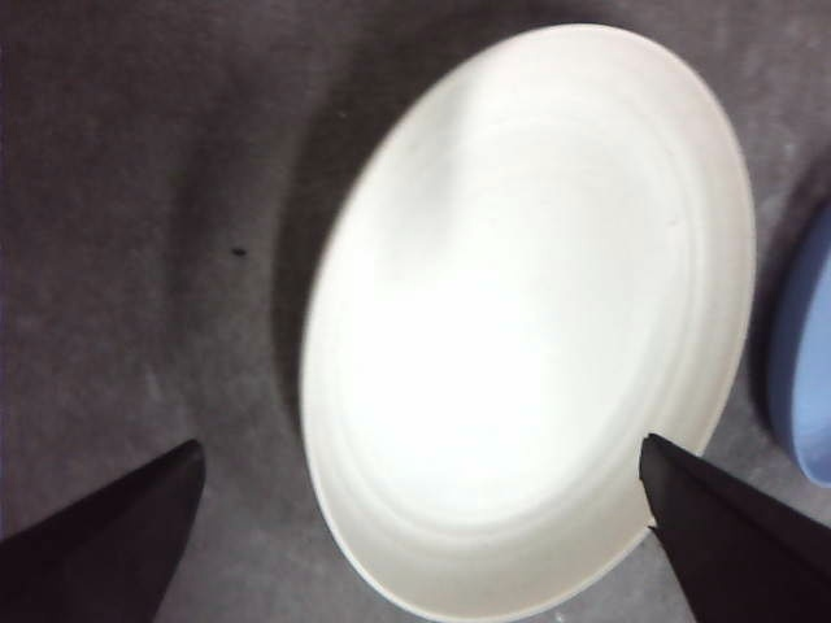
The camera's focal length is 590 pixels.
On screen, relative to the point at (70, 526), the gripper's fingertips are higher.
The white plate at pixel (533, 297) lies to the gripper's right.
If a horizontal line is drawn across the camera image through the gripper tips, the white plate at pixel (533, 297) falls above it.
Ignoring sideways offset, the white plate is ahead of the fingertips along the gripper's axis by 4 inches.
